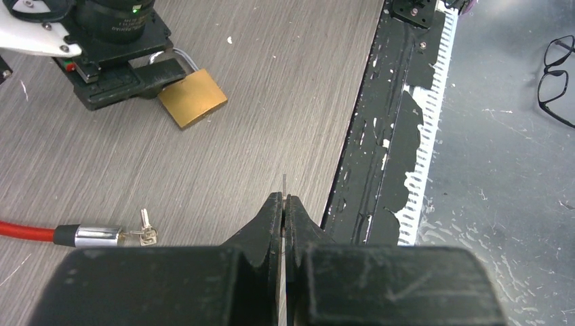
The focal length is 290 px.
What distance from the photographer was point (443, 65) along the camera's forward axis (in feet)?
1.501

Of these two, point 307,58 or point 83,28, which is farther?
point 307,58

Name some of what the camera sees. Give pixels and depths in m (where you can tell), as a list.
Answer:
- small key [145, 229]: 0.323 m
- red cable [27, 231]

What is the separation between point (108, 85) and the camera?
9.64 inches

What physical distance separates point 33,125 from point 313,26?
14.55 inches

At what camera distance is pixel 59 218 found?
31.0 cm

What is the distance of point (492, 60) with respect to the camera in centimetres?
48.2

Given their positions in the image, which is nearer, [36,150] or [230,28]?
[36,150]

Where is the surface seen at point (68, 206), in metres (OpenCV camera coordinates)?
(-0.237, 0.046, 0.314)

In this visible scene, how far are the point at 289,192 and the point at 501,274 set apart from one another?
324mm

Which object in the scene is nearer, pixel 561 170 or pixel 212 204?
pixel 212 204

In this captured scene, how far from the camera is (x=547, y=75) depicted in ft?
1.640

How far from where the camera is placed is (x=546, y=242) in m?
0.434

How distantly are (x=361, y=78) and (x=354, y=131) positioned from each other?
0.082 m

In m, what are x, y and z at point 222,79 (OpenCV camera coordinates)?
(-0.084, -0.109, 0.378)

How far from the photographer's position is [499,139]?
1.484 ft

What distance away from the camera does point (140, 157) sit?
1.111ft

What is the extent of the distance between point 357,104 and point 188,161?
0.789ft
